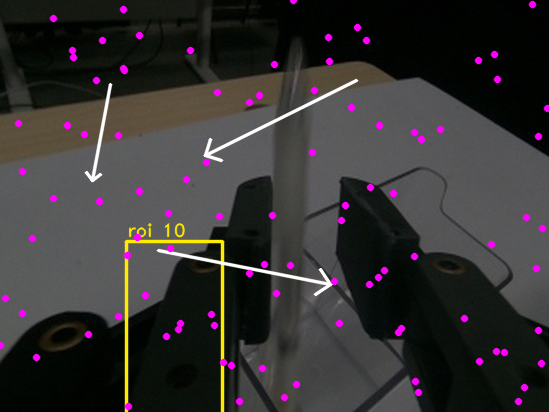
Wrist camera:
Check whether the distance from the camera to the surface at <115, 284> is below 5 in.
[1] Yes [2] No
[2]
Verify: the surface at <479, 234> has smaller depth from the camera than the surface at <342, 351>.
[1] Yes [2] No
[2]
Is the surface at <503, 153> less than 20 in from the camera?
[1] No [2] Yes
[2]
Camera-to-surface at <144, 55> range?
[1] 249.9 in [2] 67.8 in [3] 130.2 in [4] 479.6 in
[2]
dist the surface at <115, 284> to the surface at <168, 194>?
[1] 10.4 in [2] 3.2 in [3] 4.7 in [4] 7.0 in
[2]
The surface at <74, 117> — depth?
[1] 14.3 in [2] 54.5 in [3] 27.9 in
[1]
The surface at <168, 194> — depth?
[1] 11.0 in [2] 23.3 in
[1]
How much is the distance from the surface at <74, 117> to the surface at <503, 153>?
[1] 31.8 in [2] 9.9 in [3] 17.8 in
[3]
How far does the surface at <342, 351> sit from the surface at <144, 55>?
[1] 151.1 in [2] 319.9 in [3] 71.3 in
[3]
